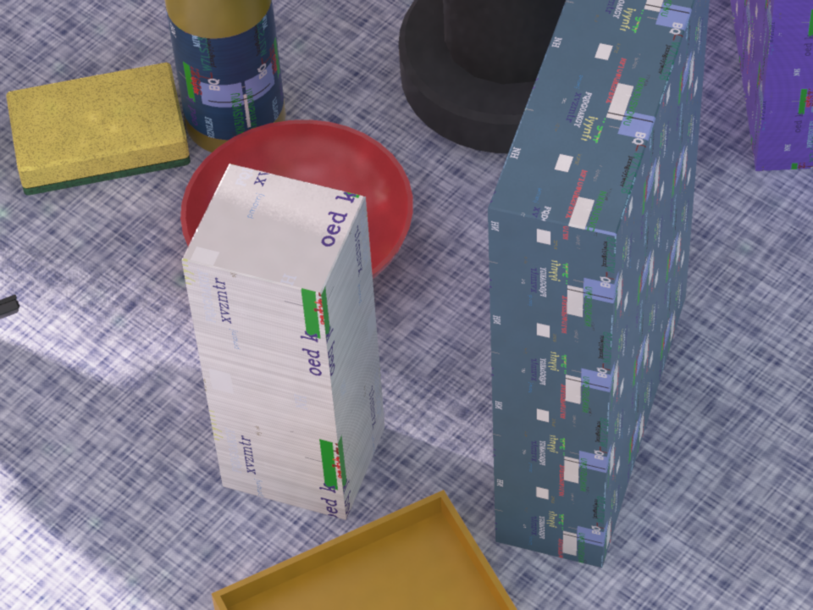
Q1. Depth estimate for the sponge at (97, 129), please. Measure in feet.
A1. 5

